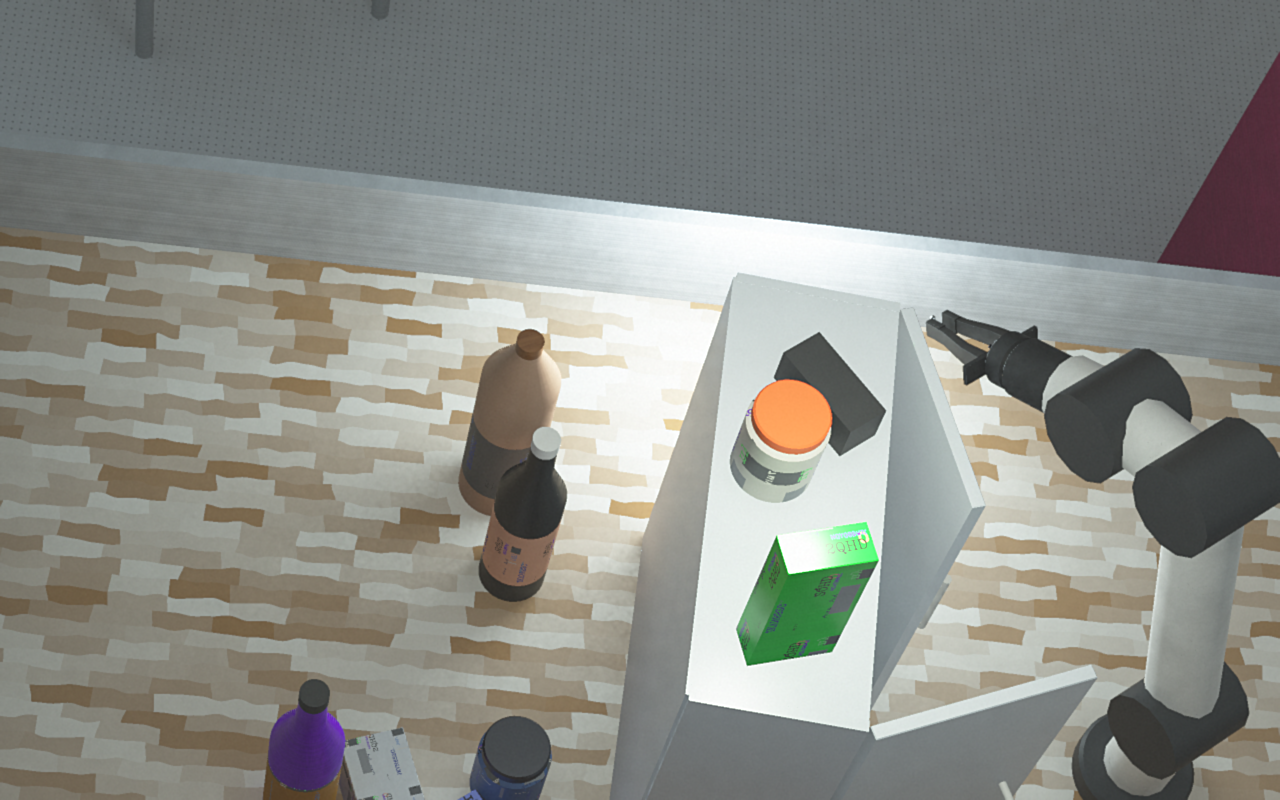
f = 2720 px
The jar at pixel [511, 760] lies at a distance from the block at pixel [837, 390] of about 1.9 feet.
The jar at pixel [511, 760] appears at a camera distance of 9.4 feet.
The distance from the camera to the spot at [531, 518] is 9.5 feet.
Looking through the camera, the bottle at pixel [305, 749] is about 8.9 feet away.
The camera depth at the block at pixel [837, 390] is 8.5 feet.
Compared with the spot at [1116, 778], the spot at [371, 111] is farther from the lens by 3.9 feet.
Of the spot at [134, 84] and the spot at [818, 752], the shallower in depth is the spot at [818, 752].
